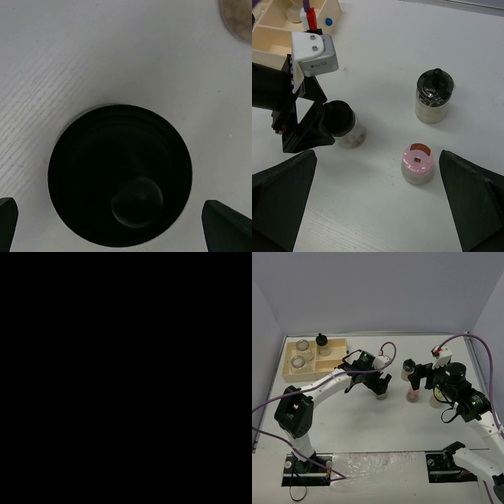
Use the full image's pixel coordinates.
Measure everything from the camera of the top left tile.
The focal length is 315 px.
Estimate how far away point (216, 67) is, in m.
0.23
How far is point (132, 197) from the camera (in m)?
0.10
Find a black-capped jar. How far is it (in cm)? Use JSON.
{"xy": [120, 175], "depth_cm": 11.5}
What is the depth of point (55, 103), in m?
0.22
